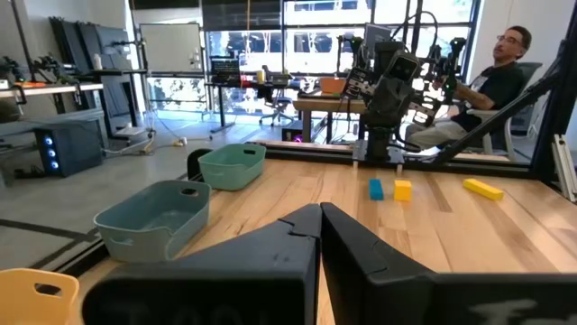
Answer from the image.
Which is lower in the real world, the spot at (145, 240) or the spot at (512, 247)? spot at (512, 247)
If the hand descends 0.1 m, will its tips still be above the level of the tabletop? Yes
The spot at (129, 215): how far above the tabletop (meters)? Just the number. 0.035
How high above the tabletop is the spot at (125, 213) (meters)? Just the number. 0.041
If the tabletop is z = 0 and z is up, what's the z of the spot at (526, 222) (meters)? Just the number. 0.000
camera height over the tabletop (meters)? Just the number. 0.250
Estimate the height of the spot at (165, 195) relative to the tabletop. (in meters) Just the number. 0.037
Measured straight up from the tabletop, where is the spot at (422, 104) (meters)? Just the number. 0.171
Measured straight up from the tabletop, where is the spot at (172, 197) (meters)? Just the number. 0.032
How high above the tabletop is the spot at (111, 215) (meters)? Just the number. 0.049
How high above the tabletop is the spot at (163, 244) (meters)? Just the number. 0.033
